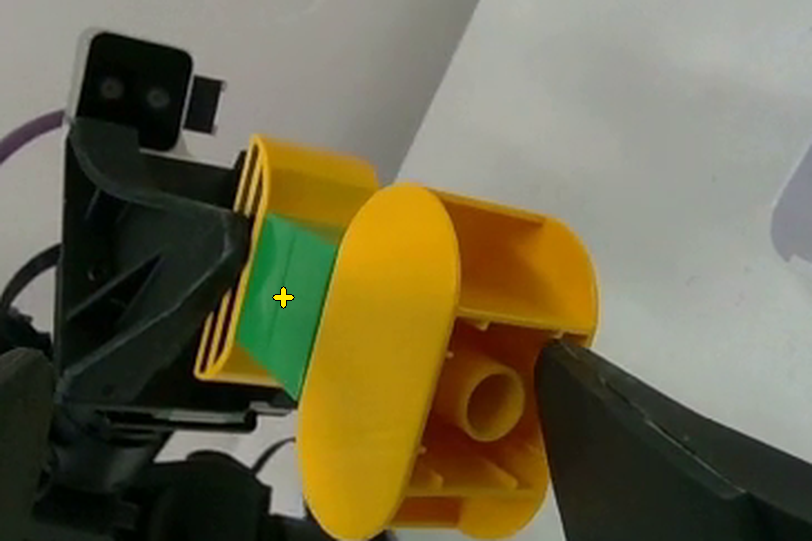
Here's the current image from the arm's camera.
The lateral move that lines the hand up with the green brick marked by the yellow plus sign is 0.3 cm to the left.
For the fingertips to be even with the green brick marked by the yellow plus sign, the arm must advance 3.3 cm.
